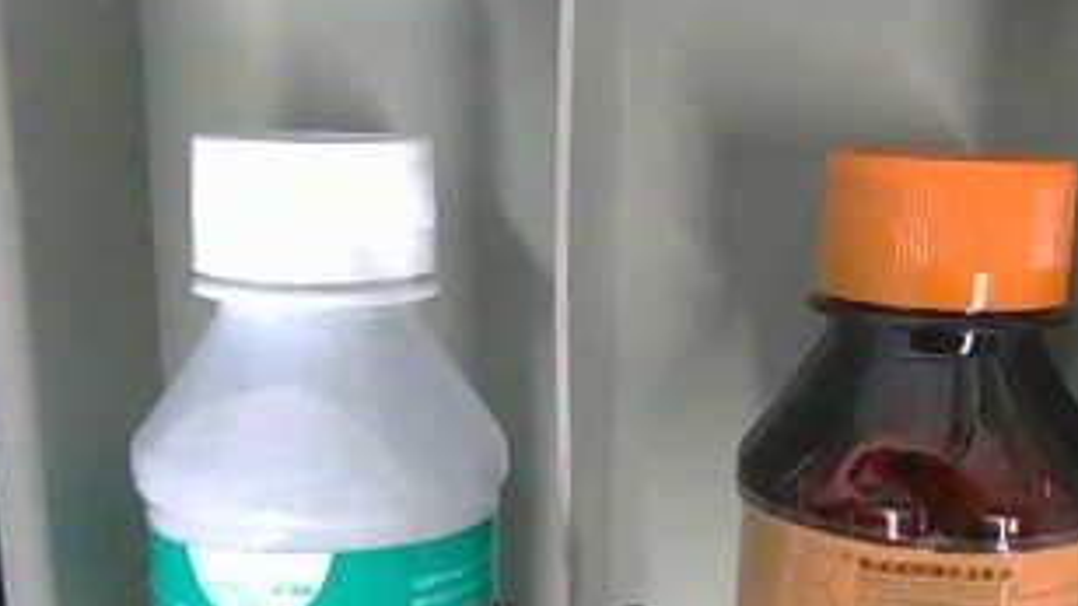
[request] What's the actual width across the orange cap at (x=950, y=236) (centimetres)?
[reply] I'd say 1.6 centimetres.
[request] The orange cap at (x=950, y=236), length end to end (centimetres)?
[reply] Roughly 2.6 centimetres.
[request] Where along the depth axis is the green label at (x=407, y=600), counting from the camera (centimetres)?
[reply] Approximately 16.1 centimetres.
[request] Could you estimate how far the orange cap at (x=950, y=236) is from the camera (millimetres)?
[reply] 145 millimetres.
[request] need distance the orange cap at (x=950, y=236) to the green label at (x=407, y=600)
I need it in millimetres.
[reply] Around 74 millimetres.
